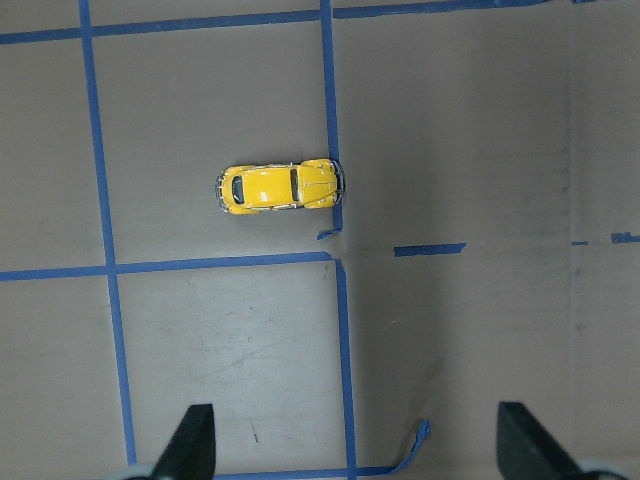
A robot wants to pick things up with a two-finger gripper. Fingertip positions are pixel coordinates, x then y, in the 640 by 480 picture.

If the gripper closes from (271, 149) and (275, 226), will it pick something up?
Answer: Yes

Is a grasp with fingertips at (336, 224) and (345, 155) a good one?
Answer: No

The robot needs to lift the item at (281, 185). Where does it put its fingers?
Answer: [[276, 156], [281, 219]]

